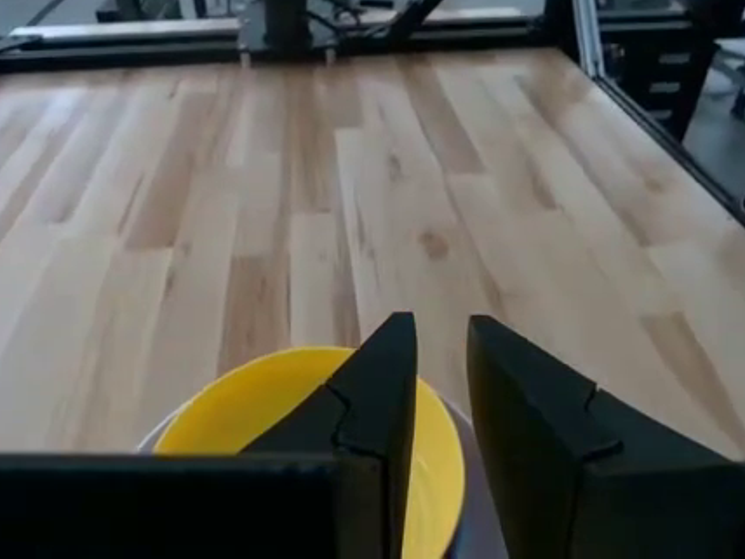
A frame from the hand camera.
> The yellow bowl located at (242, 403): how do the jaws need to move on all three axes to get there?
76 mm to the left, then 91 mm down, then 112 mm forward.
